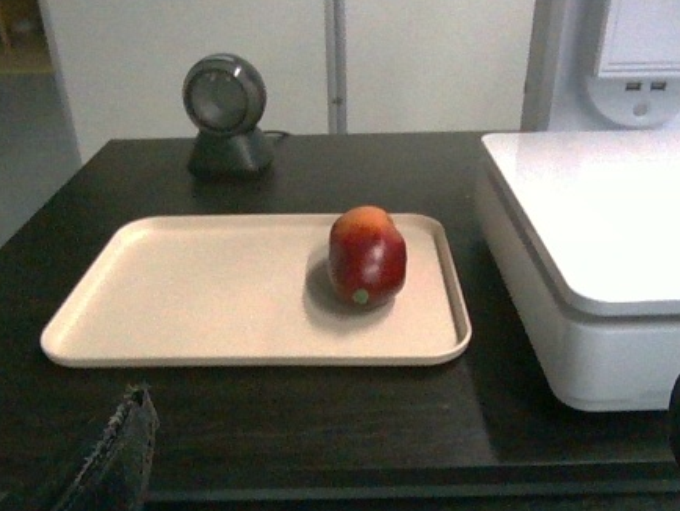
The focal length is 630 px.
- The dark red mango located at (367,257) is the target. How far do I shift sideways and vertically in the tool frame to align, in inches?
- 0.1 in to the right / 6.1 in down
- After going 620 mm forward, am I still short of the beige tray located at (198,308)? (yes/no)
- No
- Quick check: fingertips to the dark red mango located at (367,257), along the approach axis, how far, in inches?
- 12.7 in
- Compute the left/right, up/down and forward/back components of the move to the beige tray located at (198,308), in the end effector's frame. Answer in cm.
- 12.9 cm to the left / 20.4 cm down / 33.3 cm forward
